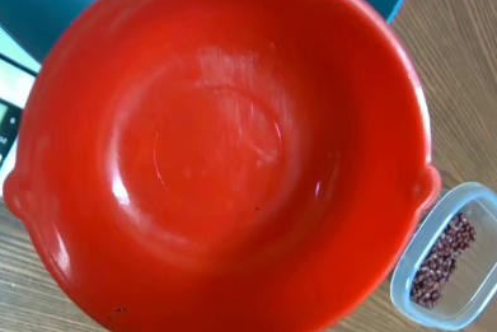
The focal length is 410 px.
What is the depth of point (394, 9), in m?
0.16
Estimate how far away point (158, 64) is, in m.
0.09
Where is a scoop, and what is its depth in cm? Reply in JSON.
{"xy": [223, 185], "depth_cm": 9.4}
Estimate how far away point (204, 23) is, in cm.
8.2
